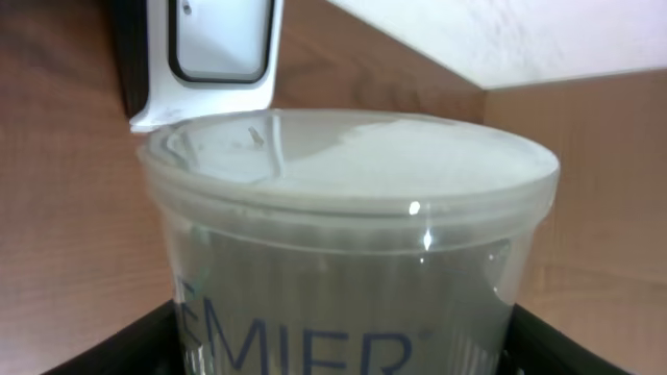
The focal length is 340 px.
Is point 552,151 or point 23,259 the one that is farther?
point 552,151

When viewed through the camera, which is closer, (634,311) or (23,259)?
(23,259)

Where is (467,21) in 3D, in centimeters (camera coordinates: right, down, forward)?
(17.1, -21.8, 43.9)

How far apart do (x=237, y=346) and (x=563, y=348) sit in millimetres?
60

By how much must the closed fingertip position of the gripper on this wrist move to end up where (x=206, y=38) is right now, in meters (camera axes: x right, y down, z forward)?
(-0.075, -0.122, 0.103)

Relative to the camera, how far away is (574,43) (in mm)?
516

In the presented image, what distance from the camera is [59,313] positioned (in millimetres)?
209

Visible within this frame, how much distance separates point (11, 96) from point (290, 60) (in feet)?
0.718

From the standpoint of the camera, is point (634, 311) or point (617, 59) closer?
point (617, 59)

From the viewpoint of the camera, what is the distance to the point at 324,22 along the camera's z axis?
37.7cm

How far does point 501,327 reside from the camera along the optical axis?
0.074 m

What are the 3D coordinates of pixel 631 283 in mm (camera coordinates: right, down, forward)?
(605, 197, 688)

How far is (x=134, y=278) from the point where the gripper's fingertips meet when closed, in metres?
0.208

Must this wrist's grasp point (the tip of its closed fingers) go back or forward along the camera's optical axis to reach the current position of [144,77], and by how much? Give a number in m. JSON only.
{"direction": "forward", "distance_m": 0.098}

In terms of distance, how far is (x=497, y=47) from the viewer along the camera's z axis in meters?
0.534

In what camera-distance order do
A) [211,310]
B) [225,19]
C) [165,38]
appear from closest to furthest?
1. [211,310]
2. [165,38]
3. [225,19]

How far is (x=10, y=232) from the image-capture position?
0.189 meters

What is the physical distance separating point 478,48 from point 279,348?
59.2cm

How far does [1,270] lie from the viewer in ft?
0.616

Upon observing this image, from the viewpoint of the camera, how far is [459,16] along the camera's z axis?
0.425m

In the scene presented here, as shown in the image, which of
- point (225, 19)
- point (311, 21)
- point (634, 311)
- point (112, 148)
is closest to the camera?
point (225, 19)

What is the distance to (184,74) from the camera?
0.195 metres

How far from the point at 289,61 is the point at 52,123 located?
0.678ft

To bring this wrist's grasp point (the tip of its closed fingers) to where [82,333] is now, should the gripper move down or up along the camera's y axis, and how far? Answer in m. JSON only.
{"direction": "down", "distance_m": 0.062}

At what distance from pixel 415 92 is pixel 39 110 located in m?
0.483

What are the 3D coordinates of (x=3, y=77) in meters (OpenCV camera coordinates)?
(-0.181, -0.060, 0.183)

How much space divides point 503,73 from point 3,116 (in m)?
0.739
